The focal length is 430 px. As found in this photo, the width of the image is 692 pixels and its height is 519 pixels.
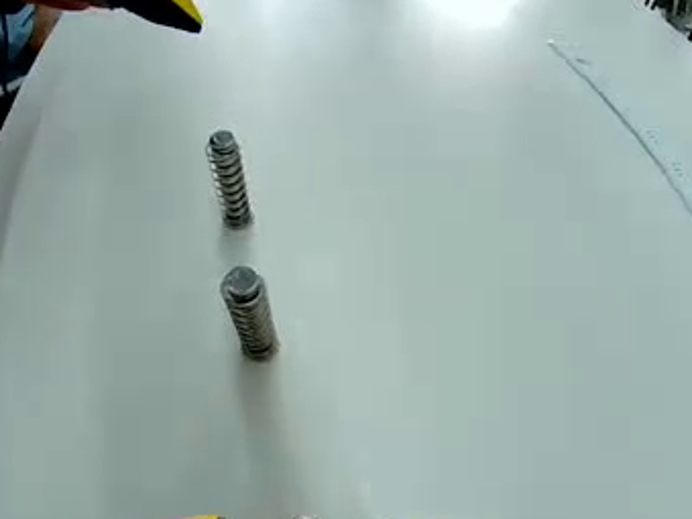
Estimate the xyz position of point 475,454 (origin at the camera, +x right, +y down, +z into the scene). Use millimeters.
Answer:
(60, 84, 172)

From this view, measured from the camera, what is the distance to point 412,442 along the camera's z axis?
0.568 ft

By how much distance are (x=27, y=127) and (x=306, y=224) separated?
0.273 metres

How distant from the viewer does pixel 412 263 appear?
0.225 metres

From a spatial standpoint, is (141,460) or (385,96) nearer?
(141,460)

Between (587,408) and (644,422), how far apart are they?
43 millimetres

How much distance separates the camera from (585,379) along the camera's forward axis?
0.196 metres

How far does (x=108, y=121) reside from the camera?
0.933 ft

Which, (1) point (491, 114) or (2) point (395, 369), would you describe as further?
(1) point (491, 114)

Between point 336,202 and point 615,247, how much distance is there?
186mm

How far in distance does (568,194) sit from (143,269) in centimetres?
27.3

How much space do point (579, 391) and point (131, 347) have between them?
0.741ft

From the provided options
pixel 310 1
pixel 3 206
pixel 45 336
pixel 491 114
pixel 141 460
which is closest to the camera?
pixel 141 460

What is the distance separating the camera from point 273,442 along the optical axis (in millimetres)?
168

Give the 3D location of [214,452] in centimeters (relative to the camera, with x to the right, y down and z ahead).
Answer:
(-5.5, 8.1, 16.3)

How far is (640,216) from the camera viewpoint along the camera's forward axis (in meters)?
0.270

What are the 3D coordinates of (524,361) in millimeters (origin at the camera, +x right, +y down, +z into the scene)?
(90, 48, 199)

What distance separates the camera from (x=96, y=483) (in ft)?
0.485

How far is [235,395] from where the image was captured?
0.178m

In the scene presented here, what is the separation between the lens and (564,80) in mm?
366

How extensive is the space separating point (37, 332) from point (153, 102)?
0.196 meters

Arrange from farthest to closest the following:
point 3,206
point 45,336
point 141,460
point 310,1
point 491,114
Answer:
point 310,1, point 491,114, point 3,206, point 45,336, point 141,460

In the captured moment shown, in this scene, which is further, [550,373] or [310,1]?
[310,1]
